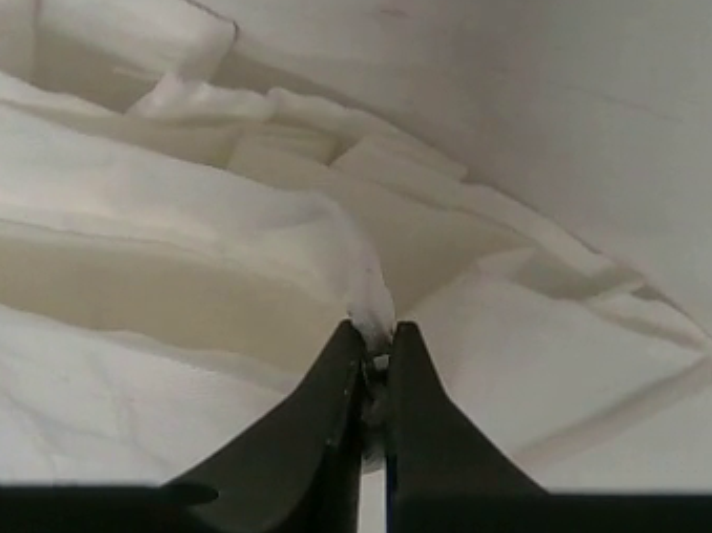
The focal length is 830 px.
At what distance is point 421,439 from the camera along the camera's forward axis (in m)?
0.09

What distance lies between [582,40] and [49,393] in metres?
0.16

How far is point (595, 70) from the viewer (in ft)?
0.53

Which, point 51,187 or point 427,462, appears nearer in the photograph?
point 427,462

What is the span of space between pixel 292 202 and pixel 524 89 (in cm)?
5.3

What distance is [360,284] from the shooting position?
0.16 metres

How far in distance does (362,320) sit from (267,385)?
49mm

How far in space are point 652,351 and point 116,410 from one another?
5.62 inches

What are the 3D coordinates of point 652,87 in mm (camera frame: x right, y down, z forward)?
(60, -37, 162)

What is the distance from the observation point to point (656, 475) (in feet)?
0.81

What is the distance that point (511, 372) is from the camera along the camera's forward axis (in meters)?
0.21

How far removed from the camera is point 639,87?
16.3 cm

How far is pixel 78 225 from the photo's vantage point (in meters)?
0.18

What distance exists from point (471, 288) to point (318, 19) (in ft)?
0.25

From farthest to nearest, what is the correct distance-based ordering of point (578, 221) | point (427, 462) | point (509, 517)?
point (578, 221), point (427, 462), point (509, 517)

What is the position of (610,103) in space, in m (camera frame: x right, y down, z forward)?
(0.053, -0.034, 0.167)

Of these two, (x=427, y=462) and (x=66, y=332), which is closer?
(x=427, y=462)

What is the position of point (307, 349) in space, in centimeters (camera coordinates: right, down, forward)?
(-1.1, 1.9, 19.4)

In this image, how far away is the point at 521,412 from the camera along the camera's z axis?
222 millimetres

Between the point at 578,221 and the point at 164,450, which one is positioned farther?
the point at 164,450

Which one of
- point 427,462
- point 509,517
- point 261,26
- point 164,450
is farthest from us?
point 164,450

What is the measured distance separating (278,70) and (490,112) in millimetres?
45

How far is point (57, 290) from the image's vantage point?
195 millimetres
